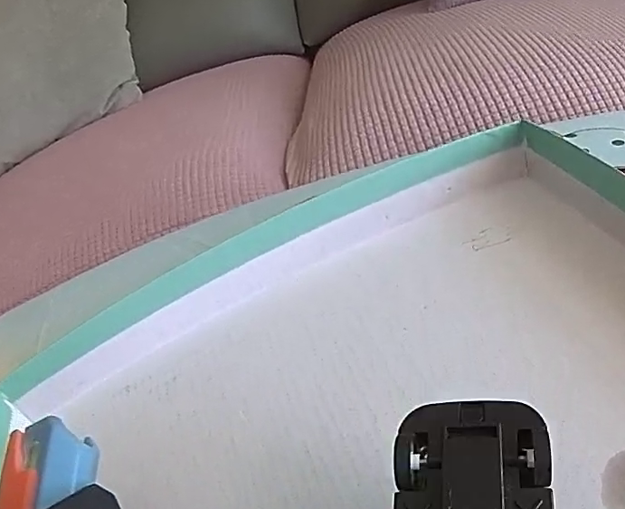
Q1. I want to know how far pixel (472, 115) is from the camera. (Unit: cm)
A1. Roughly 39.1 cm.

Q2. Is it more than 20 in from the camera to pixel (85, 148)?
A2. Yes.

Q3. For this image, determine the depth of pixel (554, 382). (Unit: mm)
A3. Roughly 160 mm.

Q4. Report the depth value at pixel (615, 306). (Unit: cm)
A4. Roughly 17.6 cm.

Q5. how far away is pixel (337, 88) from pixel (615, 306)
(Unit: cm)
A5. Roughly 40.5 cm.

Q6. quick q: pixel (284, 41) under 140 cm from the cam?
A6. Yes.

